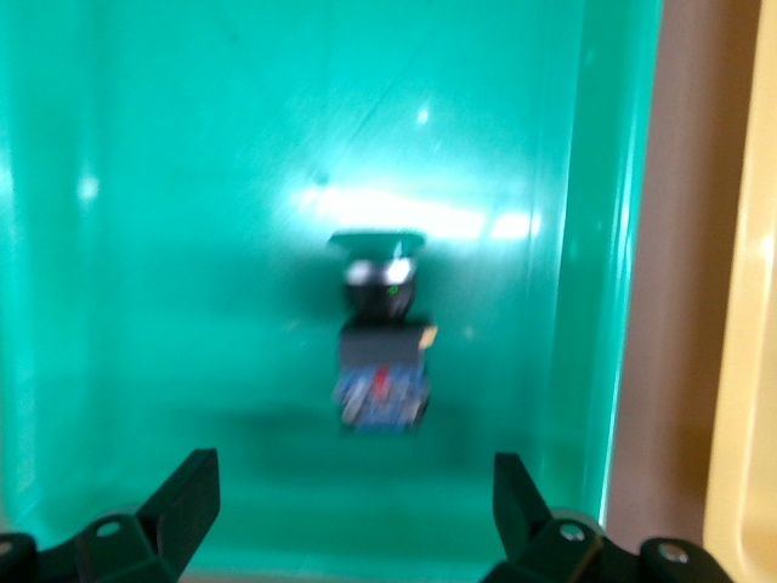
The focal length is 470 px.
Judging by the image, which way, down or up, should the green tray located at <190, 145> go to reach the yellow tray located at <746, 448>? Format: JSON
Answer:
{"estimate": "down"}
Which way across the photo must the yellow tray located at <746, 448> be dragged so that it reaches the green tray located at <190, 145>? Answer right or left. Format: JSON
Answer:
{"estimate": "left"}
